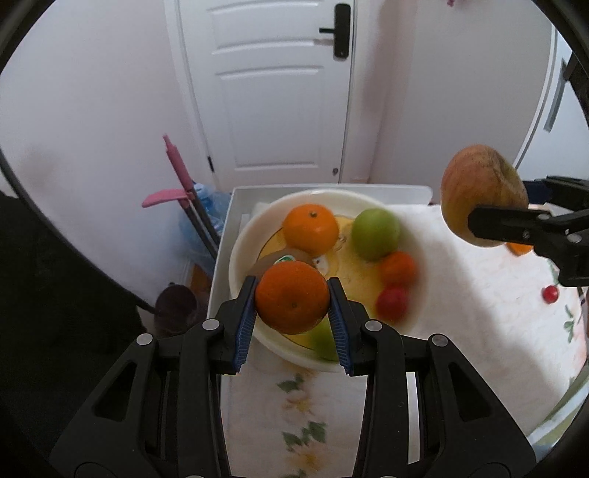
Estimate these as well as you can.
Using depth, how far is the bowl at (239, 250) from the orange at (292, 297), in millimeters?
approx 129 millimeters
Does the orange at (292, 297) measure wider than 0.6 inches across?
Yes
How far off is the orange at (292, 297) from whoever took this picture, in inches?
The depth is 3.6 inches.
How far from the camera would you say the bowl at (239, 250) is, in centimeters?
Roughly 21.0 centimeters from the viewpoint.
